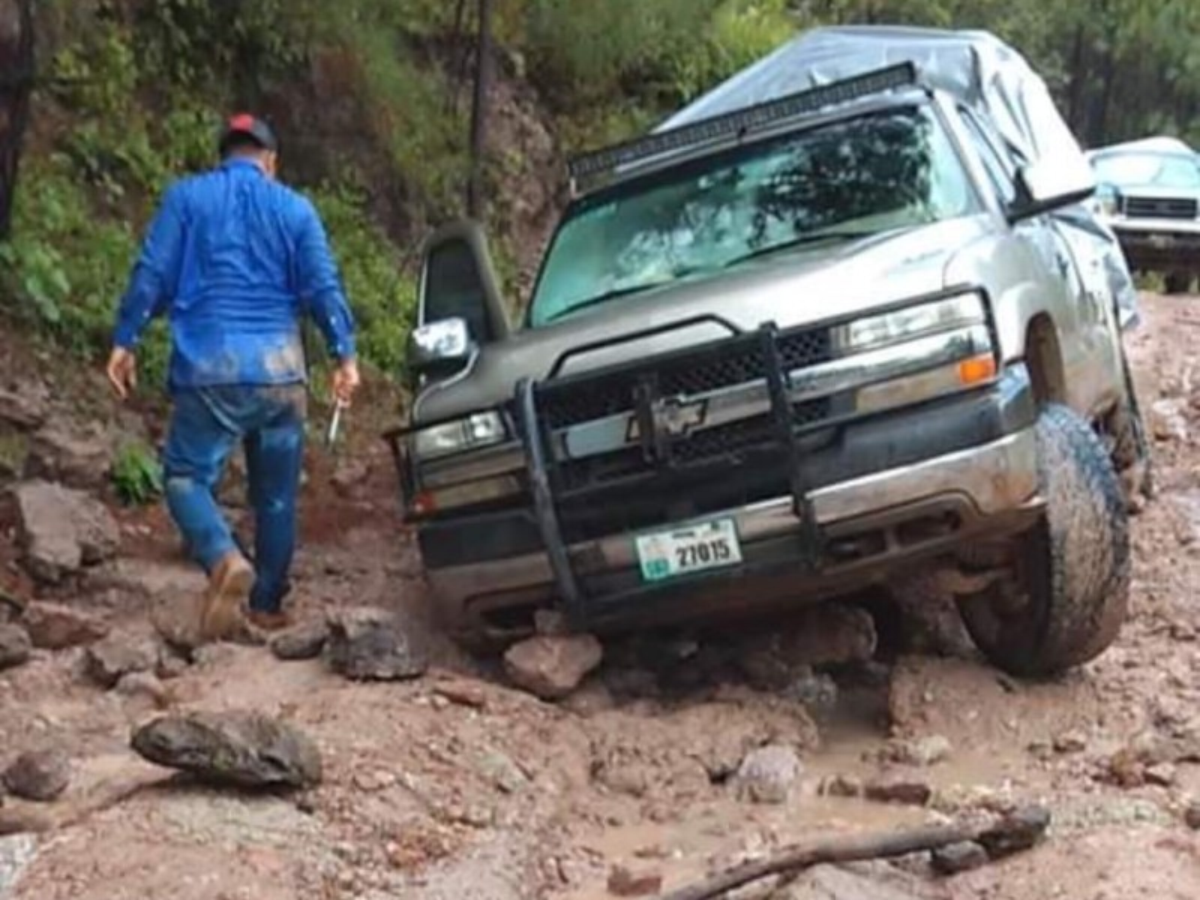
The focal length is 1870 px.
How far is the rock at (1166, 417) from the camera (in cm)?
1084.4
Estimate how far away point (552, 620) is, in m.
5.930
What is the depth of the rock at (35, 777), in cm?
480.9
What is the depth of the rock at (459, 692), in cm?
568.0
